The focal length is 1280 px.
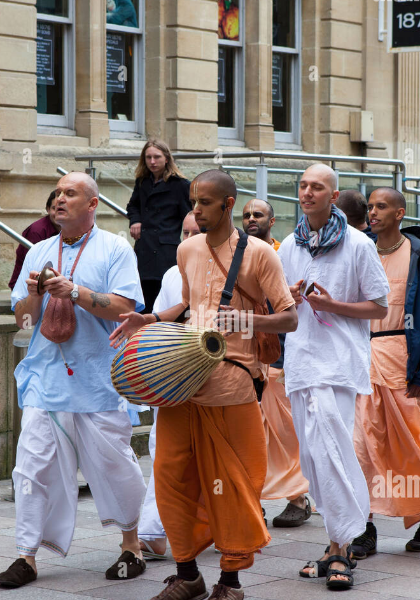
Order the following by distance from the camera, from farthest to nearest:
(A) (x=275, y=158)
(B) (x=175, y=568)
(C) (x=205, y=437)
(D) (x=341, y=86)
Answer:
(D) (x=341, y=86)
(A) (x=275, y=158)
(B) (x=175, y=568)
(C) (x=205, y=437)

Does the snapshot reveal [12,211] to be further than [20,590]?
Yes

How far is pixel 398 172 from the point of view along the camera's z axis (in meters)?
13.7

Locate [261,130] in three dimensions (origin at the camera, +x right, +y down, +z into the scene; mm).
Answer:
(691, -2252, 17163)

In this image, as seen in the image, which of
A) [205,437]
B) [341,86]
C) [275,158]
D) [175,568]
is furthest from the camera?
[341,86]

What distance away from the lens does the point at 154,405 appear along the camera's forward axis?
5383mm

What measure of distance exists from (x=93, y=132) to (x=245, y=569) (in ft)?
30.4

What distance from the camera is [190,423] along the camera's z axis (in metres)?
5.53

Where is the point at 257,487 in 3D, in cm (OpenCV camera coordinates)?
(21, 82, 556)

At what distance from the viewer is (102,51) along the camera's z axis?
590 inches

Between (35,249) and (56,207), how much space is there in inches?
13.7

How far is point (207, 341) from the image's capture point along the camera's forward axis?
5.29 meters

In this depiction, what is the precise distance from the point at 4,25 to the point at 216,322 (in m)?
8.86

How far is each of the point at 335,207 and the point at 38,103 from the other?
8.82 metres

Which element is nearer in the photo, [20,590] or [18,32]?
[20,590]

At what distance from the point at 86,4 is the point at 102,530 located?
28.9 ft

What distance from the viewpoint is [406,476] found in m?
6.87

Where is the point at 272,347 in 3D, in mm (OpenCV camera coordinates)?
(280, 213, 5709)

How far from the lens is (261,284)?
5600 mm

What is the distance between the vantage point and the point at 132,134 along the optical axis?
15703mm

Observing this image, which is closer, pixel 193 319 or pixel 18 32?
pixel 193 319

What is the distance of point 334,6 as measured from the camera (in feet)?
59.0

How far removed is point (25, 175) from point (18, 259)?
5.25m
